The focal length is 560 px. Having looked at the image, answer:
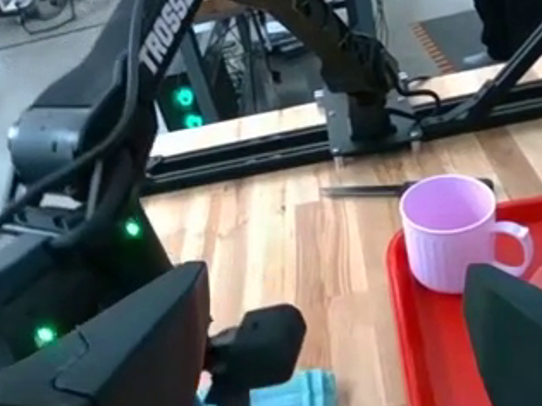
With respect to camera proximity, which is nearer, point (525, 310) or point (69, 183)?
point (525, 310)

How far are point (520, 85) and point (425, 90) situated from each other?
13.8 centimetres

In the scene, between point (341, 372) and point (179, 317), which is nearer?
point (179, 317)

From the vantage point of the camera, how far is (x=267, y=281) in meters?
0.639

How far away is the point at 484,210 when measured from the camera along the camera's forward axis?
0.527m

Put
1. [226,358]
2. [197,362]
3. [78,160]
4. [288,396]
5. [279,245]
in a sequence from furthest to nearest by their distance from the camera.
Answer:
[279,245] > [288,396] > [226,358] > [78,160] > [197,362]

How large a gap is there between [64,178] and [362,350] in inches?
12.88

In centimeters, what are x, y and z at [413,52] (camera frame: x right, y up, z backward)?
(77.5, 81.3, -297.1)

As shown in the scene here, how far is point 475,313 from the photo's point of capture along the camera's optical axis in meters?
0.101

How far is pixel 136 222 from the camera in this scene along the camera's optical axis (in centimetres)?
35.7

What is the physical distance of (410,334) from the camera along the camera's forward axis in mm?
505

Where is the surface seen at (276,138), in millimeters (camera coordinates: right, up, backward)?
(9, 99, -856)

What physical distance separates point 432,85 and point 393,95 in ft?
0.335

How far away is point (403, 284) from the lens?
22.08 inches

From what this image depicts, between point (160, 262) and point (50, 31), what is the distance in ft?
17.749

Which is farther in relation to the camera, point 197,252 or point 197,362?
point 197,252

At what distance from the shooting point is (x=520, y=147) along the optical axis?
0.716m

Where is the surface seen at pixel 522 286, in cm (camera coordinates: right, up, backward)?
(4.2, -1.4, -9.1)

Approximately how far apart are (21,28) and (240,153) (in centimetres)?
528.2

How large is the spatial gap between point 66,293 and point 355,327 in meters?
0.314

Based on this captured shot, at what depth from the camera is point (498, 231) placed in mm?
508

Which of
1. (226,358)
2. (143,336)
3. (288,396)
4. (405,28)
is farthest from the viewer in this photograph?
(405,28)

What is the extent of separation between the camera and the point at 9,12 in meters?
5.517
